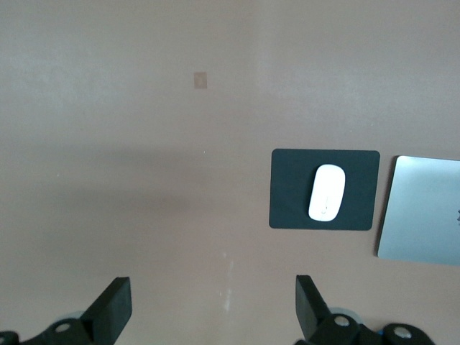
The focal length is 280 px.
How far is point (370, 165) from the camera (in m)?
0.54
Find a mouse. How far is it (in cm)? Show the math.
Pixel: (329, 177)
Edge pixels: (322, 220), (333, 165)
Size in the image = sqrt((333 - 322)**2 + (220 - 165)**2) = 56 px
Real size ~ 11.3 cm
Depth = focal length * real size / size in the image = 280 * 11.3 / 56 = 56.5 cm
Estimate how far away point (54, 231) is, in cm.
58.8
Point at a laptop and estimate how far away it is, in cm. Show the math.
Pixel: (420, 230)
Edge pixels: (418, 261), (427, 158)
Size in the image = sqrt((427 - 418)**2 + (261 - 158)**2) = 103 px
Real size ~ 21.4 cm
Depth = focal length * real size / size in the image = 280 * 21.4 / 103 = 58.2 cm
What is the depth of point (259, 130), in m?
0.53
